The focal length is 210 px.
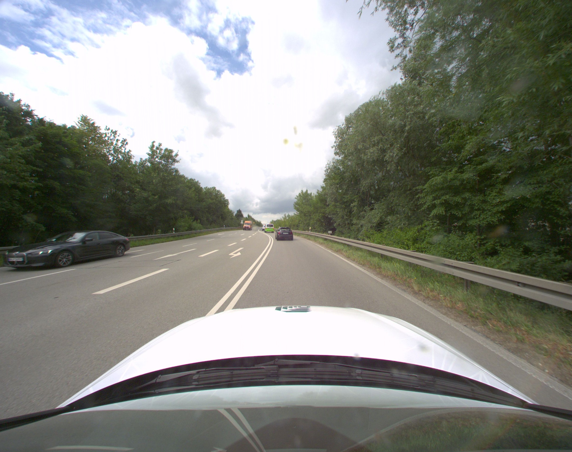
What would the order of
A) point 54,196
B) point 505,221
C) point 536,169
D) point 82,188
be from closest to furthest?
1. point 536,169
2. point 505,221
3. point 54,196
4. point 82,188

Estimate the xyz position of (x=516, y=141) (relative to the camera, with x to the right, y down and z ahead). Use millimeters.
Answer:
(3808, -1380, 3605)

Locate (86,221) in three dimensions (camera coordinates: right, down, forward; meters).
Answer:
(-21.36, -0.38, 22.43)

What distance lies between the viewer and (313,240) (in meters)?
20.6

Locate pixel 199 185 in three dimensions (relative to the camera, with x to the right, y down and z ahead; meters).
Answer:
(-20.17, -8.58, 47.73)

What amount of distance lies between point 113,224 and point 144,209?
4061 mm

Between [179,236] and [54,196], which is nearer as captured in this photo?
[54,196]

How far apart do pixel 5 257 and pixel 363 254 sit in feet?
53.7

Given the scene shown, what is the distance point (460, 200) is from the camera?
9526mm

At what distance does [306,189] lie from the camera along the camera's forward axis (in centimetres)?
3766

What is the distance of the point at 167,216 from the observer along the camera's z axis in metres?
25.8

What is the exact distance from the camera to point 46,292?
17.2 feet

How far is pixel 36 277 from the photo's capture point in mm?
6774

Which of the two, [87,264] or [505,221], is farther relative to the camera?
[505,221]

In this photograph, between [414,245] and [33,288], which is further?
[414,245]

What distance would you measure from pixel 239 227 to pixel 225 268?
54627mm

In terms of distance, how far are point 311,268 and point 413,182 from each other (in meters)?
9.65

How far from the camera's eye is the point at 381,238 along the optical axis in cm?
1252

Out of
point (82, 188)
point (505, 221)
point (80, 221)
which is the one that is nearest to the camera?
point (505, 221)

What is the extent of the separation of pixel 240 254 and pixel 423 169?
11.4 m

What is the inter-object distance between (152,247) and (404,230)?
699 inches

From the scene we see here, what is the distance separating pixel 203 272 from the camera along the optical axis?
23.5 ft

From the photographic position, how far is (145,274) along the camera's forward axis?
6.94 metres
